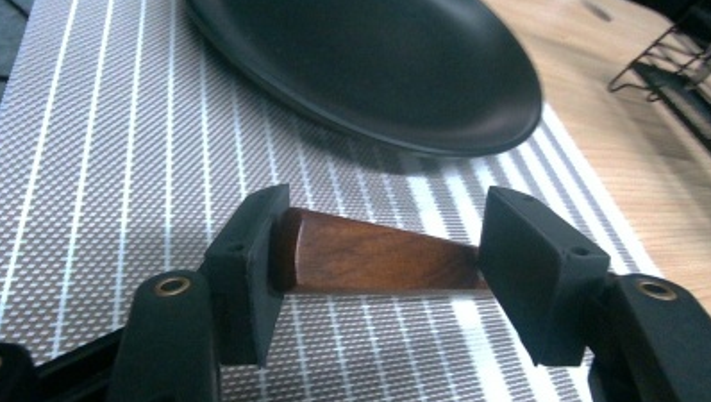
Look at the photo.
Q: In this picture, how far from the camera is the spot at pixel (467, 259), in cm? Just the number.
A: 13.0
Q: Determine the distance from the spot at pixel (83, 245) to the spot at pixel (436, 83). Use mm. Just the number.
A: 190
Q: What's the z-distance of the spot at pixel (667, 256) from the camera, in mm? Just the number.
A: 234
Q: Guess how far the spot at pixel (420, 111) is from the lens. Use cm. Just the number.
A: 20.4
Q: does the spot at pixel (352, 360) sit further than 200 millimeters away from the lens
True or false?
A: False
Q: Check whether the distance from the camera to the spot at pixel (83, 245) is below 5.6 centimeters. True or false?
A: False
